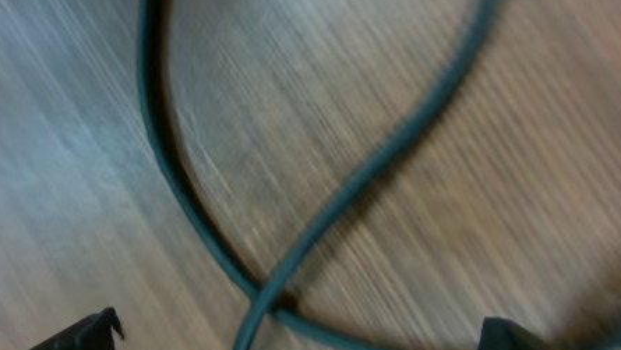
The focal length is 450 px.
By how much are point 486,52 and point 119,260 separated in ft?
0.448

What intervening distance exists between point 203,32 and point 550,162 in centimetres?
10.9

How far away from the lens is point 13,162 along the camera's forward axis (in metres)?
0.166

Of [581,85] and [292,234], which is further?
[292,234]

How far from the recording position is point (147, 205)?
15.4 cm

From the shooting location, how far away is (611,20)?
0.378 feet

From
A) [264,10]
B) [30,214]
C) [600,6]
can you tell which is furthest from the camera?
[30,214]

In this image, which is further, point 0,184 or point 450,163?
point 0,184

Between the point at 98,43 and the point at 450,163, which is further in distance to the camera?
the point at 98,43

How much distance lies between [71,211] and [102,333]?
0.289 ft

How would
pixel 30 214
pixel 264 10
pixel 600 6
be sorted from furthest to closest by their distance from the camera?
1. pixel 30 214
2. pixel 264 10
3. pixel 600 6

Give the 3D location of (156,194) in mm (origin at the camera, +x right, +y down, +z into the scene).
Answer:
(-52, 7, 153)

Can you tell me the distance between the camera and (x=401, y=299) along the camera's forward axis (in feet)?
0.446

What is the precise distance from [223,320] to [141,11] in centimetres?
10.5

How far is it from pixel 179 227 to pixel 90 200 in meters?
0.036

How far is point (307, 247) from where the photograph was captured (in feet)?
0.459

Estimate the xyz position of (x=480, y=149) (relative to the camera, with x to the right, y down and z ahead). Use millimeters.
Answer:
(47, -7, 126)

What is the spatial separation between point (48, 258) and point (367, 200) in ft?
0.400

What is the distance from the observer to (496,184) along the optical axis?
126 millimetres

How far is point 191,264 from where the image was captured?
0.499 feet

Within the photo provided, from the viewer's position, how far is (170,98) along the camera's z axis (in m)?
0.148

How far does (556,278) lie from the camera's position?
0.410ft

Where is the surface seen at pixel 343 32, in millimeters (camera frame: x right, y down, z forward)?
(10, -41, 132)
